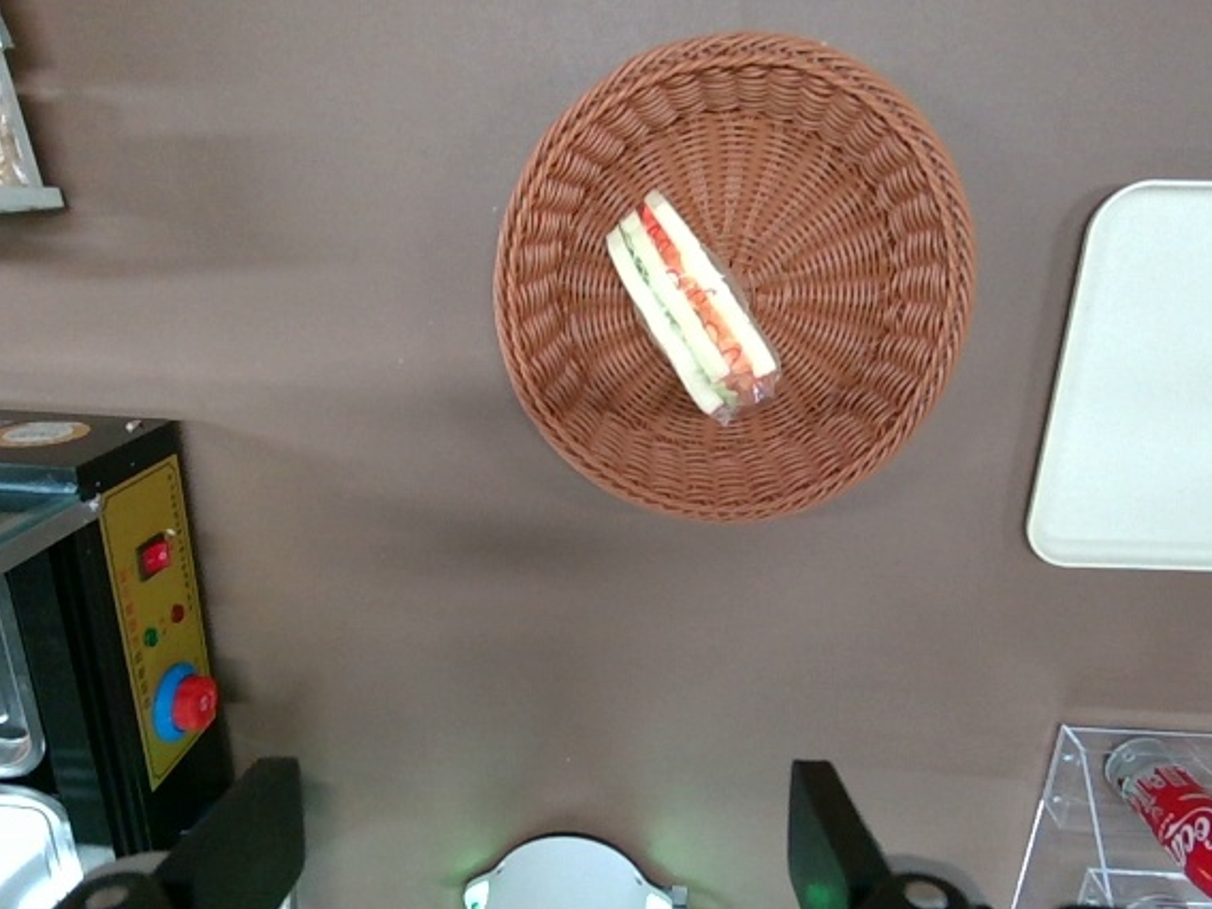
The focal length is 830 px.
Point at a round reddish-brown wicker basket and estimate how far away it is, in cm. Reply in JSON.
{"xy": [566, 391], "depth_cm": 55.8}
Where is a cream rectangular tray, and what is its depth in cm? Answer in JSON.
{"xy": [1183, 391], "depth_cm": 56.5}
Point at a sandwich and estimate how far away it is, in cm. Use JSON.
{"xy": [690, 308], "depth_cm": 47.4}
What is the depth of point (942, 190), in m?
0.475
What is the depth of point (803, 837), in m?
0.136
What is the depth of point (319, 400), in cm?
60.2
